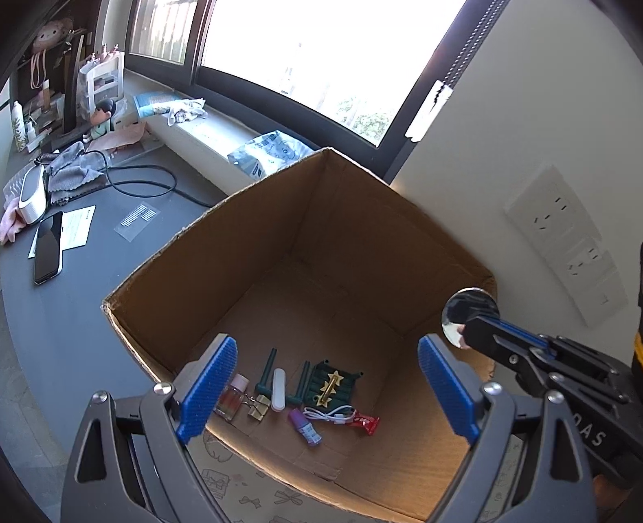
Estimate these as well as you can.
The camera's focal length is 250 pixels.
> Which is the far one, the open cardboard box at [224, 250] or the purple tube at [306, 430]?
The purple tube.
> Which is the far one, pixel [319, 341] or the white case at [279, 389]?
Pixel [319, 341].
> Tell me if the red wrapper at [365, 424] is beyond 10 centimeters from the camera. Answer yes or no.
Yes.
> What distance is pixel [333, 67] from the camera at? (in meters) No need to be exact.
0.39 meters.
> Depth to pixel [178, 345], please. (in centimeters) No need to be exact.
24 centimeters.
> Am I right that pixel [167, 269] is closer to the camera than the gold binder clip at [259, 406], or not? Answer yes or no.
Yes.
